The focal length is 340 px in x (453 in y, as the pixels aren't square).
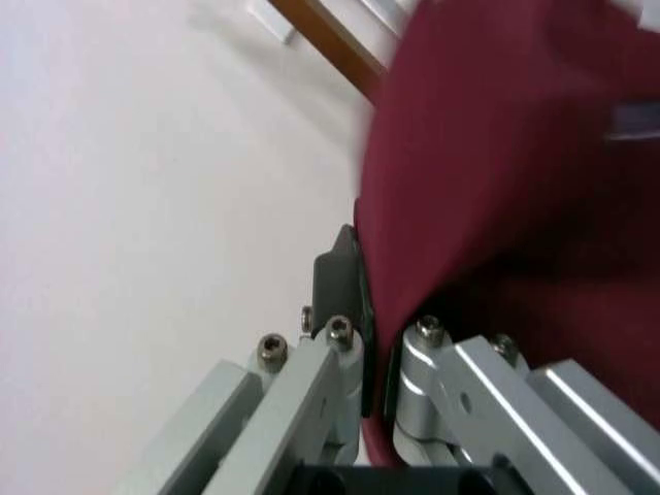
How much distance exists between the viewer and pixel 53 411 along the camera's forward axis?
386 millimetres
